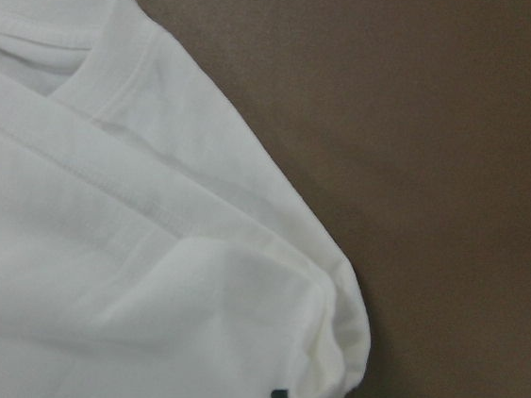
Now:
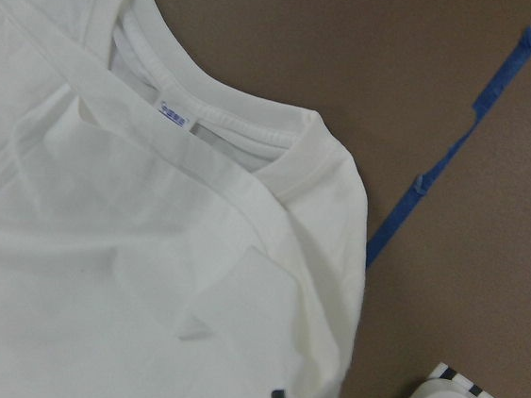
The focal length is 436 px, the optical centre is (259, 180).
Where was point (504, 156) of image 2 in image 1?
out of view
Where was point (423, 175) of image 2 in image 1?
out of view
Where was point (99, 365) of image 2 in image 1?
out of view
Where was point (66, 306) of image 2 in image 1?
out of view
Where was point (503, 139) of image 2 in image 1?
out of view
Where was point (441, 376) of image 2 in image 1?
out of view
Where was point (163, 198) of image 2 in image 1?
out of view
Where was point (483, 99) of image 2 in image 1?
out of view
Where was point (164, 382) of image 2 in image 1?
out of view
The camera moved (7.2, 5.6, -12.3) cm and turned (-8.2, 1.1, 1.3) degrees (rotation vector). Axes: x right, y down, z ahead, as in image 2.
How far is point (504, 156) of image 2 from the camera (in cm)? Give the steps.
In image 1: out of view, so can't triangulate
Depth ≈ 27.2 cm
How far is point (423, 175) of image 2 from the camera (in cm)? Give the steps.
In image 1: out of view, so can't triangulate
Depth ≈ 28.0 cm
